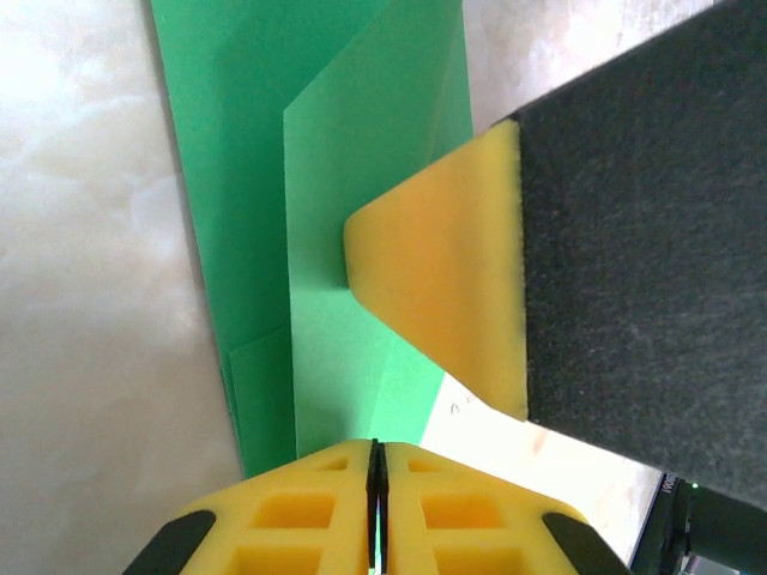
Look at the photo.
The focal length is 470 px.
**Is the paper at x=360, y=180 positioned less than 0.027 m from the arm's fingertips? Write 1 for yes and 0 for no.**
0

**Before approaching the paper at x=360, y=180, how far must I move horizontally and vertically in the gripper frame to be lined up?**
left: 0.004 m; up: 0.052 m

